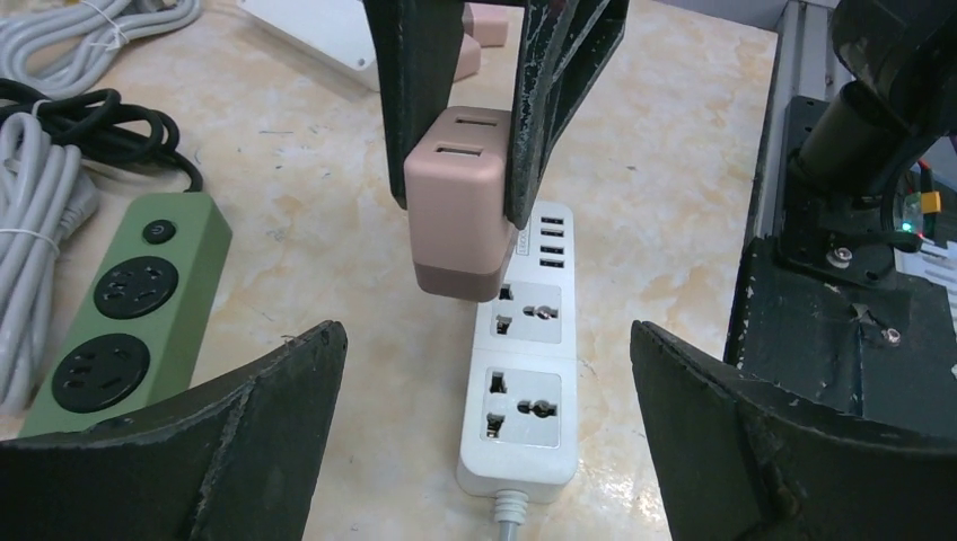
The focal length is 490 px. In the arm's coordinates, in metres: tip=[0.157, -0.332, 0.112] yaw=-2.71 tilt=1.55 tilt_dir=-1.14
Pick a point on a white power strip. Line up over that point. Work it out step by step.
White power strip: pixel (519, 425)
Where the gripper would land: (480, 422)
Offset right in the image ≈ 0.017 m
Offset up in the image ≈ -0.001 m
Image right, in the arm's axes = (cos(yaw), sin(yaw)) = (cos(-2.71), sin(-2.71)) = (-0.908, -0.418)
Image up, in the arm's axes = (-sin(yaw), cos(yaw)) = (0.418, -0.908)
Move = offset right × image right + offset up × image up = 0.017 × (-0.908, -0.418) + (-0.001) × (0.418, -0.908) = (-0.016, -0.006) m
New position = tip + move = (0.157, -0.332) + (-0.016, -0.006) = (0.141, -0.338) m
Distance to move = √((-0.016)² + (-0.006)²) = 0.017 m
Lined up to begin with (within 0.02 m)? 0.017 < 0.02, so yes
